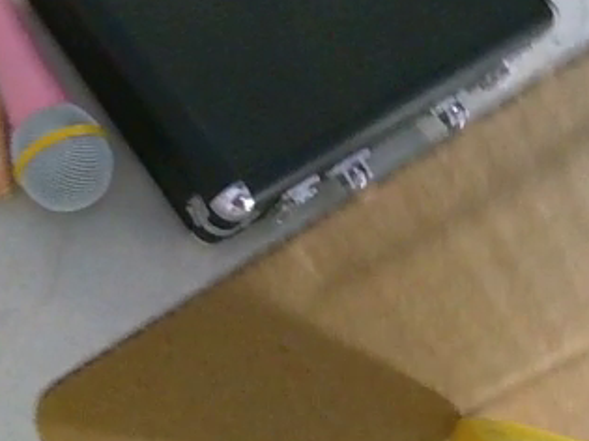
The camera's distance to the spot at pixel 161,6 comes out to 386 mm.
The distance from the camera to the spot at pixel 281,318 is 87 mm.
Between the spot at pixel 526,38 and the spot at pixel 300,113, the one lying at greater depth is the spot at pixel 526,38.
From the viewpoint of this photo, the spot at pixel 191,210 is 389 mm away.
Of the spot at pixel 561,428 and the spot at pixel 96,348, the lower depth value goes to the spot at pixel 561,428.
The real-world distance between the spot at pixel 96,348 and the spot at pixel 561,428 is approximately 302 mm.
